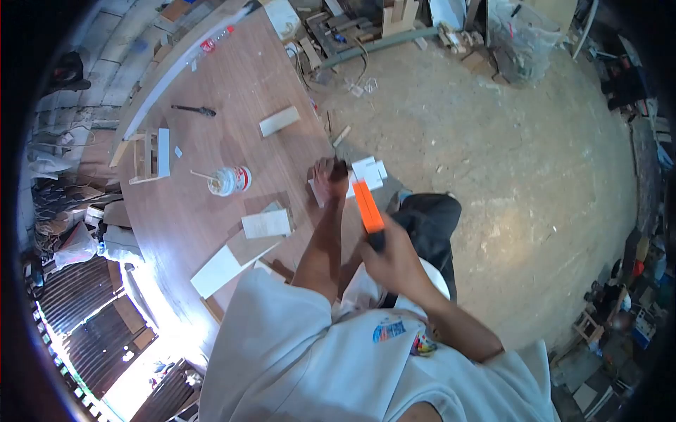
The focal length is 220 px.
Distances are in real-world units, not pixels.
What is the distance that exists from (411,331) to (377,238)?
138mm

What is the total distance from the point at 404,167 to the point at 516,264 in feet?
4.065

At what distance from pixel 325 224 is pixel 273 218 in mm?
211

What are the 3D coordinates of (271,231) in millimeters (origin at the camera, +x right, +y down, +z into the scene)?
(-220, 37, 583)

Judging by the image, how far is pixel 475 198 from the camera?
4.196ft

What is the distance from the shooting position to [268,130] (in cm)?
56.0

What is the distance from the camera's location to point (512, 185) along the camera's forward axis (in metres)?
1.225

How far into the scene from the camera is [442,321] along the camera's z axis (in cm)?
26.8

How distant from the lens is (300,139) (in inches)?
22.48

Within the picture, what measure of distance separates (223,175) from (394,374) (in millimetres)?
564

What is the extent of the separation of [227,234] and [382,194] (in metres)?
0.932

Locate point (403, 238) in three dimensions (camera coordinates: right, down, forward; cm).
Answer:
(6.6, 2.5, 26.4)

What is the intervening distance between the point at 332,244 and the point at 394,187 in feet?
3.310

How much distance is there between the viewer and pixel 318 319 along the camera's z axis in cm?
23.1

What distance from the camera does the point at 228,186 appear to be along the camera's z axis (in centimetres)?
51.3

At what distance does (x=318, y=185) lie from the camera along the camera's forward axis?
1.821 feet

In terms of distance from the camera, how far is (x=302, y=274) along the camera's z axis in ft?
1.044

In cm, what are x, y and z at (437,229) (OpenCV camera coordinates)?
(21.4, 2.6, 50.3)
